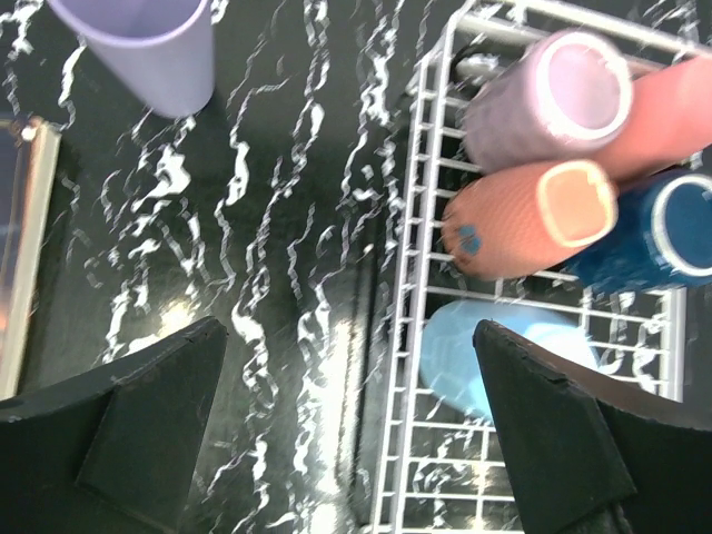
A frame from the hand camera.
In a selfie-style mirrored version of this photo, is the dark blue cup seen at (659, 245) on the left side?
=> yes
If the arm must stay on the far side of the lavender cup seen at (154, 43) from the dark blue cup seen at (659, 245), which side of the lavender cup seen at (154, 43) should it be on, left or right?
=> left
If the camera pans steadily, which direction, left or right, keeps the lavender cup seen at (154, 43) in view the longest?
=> left
